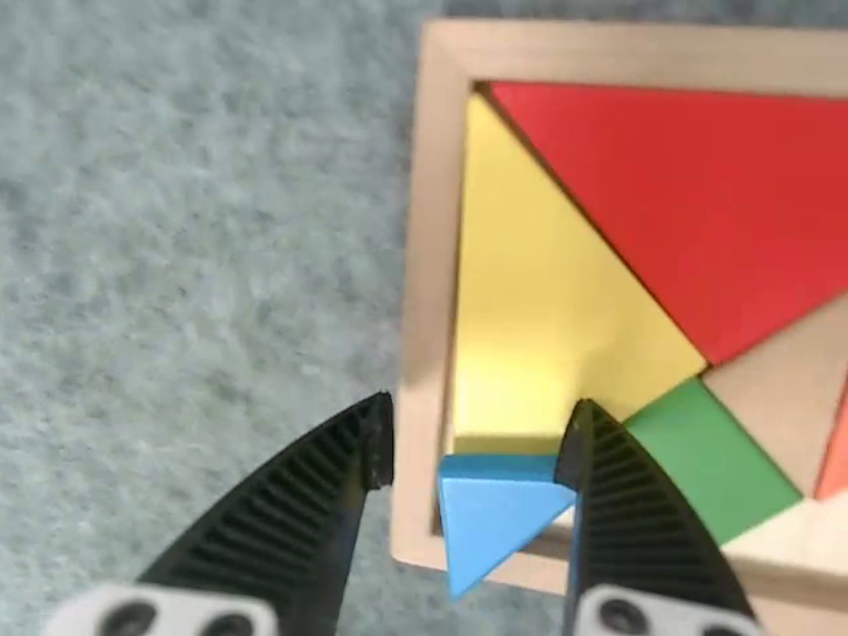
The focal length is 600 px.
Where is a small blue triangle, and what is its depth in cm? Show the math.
Pixel: (490, 509)
Opposite edges: (443, 527), (564, 512)
Apparent size = sqrt((564 - 443)^2 + (527 - 512)^2) = 122 px
True size: about 2.7 cm
Distance = focal length * true size / apparent size = 600 * 2.7 / 122 = 13.3 cm
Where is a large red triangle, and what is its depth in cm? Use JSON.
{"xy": [702, 186], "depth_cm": 10.5}
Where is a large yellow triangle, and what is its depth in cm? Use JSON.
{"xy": [530, 305], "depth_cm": 12.1}
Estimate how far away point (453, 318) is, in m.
0.127
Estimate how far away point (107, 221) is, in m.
0.146
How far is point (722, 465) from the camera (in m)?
0.122
